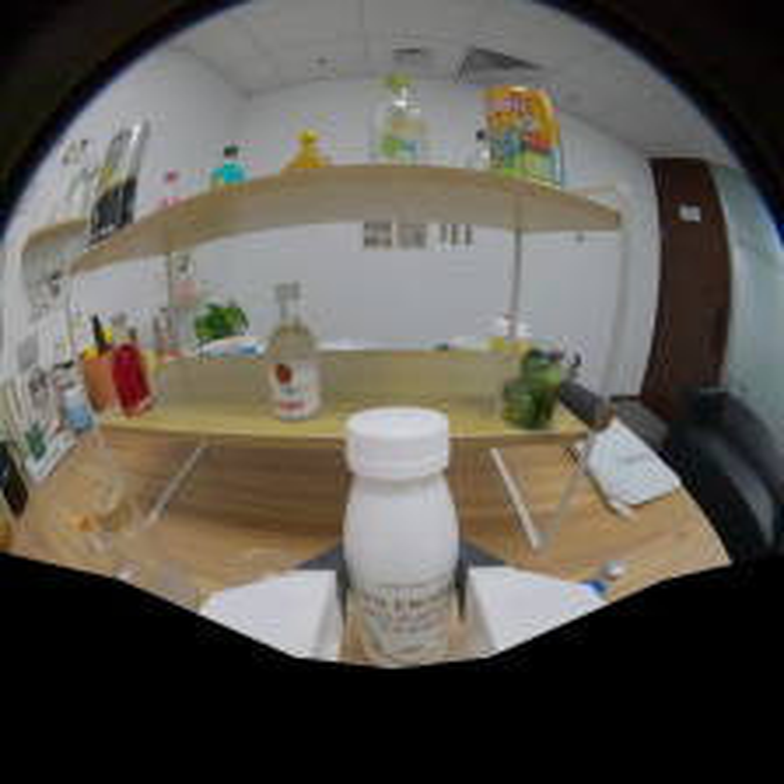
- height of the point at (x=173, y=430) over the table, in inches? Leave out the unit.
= 6.3
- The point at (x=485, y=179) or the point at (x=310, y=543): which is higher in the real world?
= point at (x=485, y=179)
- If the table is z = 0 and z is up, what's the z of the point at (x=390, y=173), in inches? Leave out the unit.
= 12.8
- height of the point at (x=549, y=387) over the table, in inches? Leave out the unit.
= 7.8
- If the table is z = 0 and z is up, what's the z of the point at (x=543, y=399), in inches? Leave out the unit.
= 7.4
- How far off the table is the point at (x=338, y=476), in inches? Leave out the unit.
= 0.0
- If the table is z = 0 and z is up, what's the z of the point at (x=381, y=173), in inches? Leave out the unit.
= 12.8
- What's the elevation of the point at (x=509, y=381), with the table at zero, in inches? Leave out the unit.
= 7.7
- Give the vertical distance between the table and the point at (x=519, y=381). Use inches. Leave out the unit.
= 7.8
